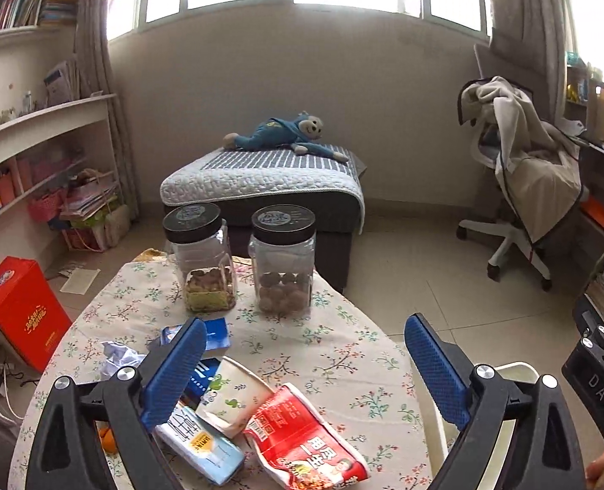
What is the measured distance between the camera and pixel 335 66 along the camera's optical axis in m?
0.941

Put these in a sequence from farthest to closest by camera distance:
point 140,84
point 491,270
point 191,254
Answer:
point 140,84, point 491,270, point 191,254

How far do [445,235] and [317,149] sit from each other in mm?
793

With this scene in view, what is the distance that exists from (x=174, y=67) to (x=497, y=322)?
1698 millimetres

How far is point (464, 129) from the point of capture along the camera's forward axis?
3.426ft

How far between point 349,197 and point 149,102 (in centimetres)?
112.5

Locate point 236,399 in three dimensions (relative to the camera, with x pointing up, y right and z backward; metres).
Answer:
(-0.167, -0.071, -0.241)

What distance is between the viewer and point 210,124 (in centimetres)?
108.2

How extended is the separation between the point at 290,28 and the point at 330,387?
1.257 meters

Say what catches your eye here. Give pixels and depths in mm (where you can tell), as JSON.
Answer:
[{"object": "white paper cup", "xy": [235, 396], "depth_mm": 243}, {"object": "light blue carton", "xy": [201, 446], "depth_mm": 197}, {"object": "blue box", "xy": [215, 334], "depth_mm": 314}, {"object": "blue plush monkey", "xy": [281, 136], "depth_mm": 866}, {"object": "red box", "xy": [18, 306]}, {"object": "red snack bag", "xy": [306, 441], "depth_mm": 215}]

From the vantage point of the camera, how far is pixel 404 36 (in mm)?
829

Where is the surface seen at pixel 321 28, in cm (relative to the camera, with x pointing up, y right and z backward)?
(94.3, 8.1, -84.2)

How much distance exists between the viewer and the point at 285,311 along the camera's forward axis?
40.7 centimetres

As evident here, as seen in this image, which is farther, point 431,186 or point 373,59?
point 431,186

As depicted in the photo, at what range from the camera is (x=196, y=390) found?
0.844 ft

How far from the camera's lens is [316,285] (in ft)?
1.573

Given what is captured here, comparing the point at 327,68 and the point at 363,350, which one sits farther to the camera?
the point at 327,68

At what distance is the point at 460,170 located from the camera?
1.161 m
